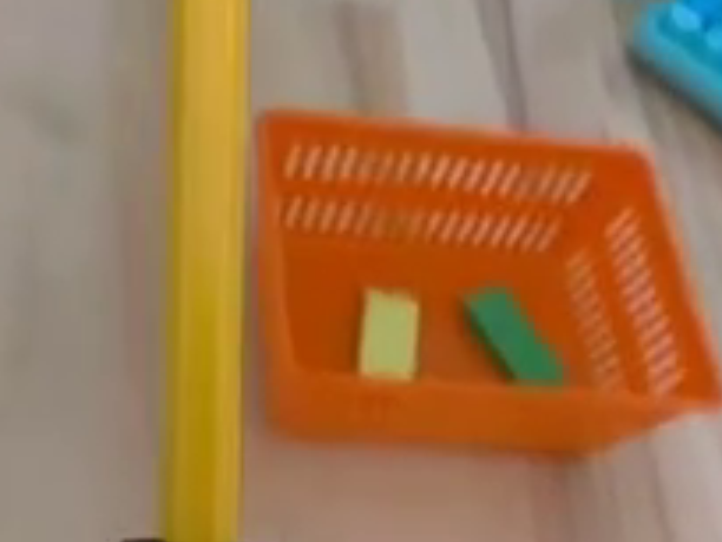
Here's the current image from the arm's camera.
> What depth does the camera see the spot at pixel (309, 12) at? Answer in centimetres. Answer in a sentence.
Measured from the camera, the spot at pixel (309, 12) is 55 centimetres away.
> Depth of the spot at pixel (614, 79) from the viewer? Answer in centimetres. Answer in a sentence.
The distance between the lens and the spot at pixel (614, 79) is 58 centimetres.
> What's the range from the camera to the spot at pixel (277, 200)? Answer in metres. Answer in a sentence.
The camera is separated from the spot at pixel (277, 200) by 0.44 metres.
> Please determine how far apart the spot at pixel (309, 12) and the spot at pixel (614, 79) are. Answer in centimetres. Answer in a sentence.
The 3D distance between the spot at pixel (309, 12) and the spot at pixel (614, 79) comes to 15 centimetres.
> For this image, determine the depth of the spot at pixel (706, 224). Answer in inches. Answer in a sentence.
The camera is separated from the spot at pixel (706, 224) by 21 inches.
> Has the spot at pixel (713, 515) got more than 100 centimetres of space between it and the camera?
nope
